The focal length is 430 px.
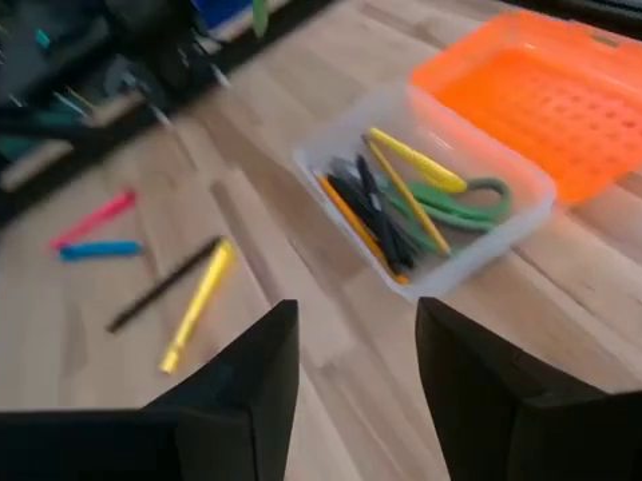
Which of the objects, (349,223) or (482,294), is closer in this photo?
(482,294)

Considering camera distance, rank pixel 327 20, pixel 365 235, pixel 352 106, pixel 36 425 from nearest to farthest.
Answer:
pixel 36 425 → pixel 365 235 → pixel 352 106 → pixel 327 20

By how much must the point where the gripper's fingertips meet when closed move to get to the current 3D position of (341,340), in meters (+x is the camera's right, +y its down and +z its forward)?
(0.007, 0.057, 0.218)

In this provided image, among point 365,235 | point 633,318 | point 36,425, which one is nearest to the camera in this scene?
point 36,425

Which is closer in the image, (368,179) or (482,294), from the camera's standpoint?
(482,294)

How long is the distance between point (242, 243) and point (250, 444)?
0.38m

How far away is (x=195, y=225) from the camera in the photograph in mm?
472

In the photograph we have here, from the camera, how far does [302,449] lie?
0.29 metres

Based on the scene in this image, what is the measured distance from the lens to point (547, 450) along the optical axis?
5.4 cm

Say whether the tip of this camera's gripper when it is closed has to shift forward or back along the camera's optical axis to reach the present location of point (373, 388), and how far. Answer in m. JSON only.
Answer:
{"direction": "forward", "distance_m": 0.187}

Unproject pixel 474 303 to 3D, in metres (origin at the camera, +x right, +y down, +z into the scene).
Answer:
(0.107, 0.044, 0.304)

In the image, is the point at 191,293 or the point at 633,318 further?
the point at 191,293

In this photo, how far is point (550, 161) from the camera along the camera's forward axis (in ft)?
1.13

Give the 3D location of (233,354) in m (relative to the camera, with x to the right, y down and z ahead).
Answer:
(-0.015, 0.019, 0.073)

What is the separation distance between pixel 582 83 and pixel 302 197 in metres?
0.27

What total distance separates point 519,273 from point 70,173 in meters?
0.63

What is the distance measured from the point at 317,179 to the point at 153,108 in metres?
0.36

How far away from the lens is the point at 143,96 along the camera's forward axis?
26.54 inches

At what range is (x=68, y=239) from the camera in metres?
0.55

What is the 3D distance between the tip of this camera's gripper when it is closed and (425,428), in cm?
19.7

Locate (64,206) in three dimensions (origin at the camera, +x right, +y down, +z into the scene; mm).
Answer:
(-368, -49, 611)

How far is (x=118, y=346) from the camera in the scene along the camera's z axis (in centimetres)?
40.8

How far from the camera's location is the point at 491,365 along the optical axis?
6.9cm

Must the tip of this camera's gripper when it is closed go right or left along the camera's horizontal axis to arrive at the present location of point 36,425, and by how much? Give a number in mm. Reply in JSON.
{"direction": "left", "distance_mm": 31}

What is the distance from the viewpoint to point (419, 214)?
0.34 m

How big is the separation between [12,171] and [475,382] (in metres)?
0.85

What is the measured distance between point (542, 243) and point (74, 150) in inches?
26.11
